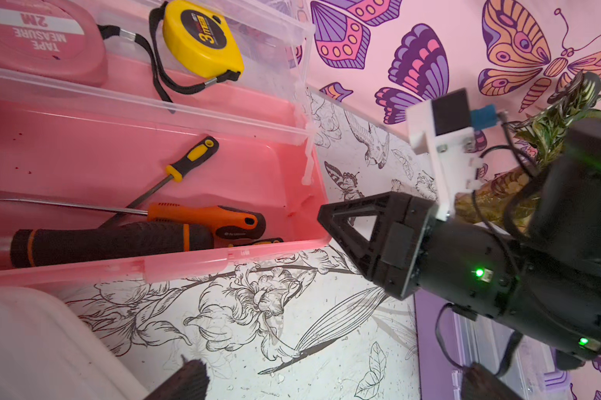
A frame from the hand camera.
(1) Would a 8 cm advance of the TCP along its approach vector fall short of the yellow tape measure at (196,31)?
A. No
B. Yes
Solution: B
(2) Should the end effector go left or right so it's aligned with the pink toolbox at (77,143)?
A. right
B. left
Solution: B
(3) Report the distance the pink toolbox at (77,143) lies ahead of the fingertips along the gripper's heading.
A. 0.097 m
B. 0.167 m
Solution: B
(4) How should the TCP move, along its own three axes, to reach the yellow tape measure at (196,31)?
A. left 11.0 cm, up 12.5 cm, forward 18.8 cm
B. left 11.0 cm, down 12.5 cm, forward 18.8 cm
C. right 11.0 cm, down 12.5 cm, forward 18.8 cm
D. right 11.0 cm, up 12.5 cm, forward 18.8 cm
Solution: A
